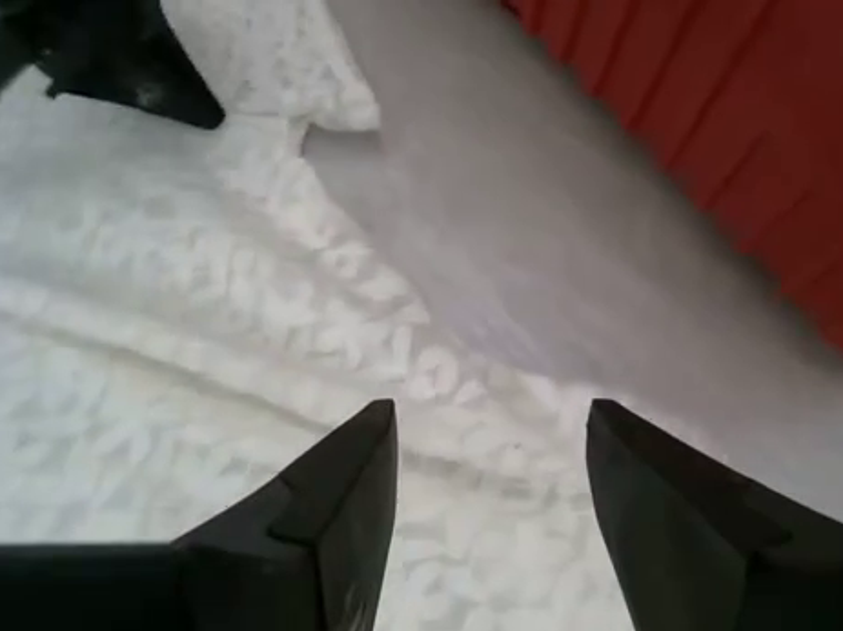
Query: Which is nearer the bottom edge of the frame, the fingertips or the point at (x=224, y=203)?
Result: the fingertips
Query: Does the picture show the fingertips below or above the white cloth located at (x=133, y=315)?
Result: below
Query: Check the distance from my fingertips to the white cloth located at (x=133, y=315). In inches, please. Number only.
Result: 10.2
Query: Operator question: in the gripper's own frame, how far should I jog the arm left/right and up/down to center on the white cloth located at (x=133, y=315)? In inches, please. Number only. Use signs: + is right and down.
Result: [-6.6, 1.8]
